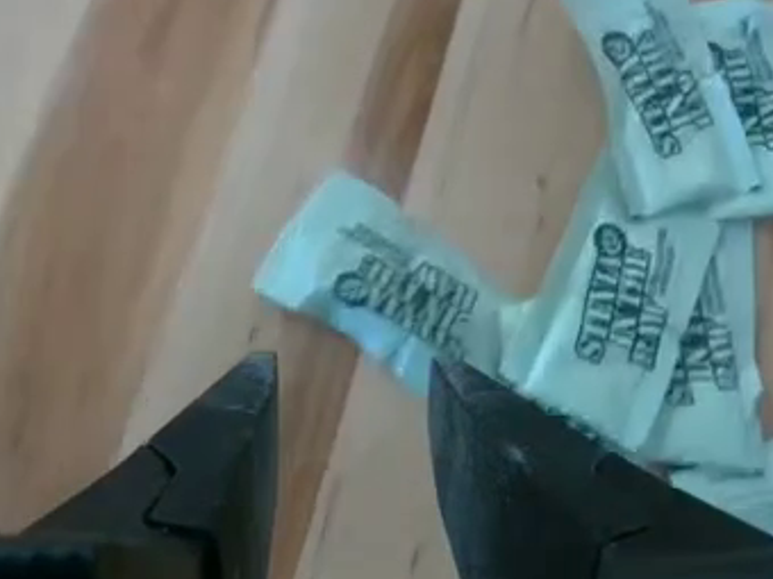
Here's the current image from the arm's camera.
1. How far left or right should I steer the arm to line up with the pale sachet near (678,137)? Round it. Write numbers in words.
Eight centimetres to the right
2. Would the hand remain short of the pale sachet near (678,137) following a 14 centimetres forward move along its axis?
Nope
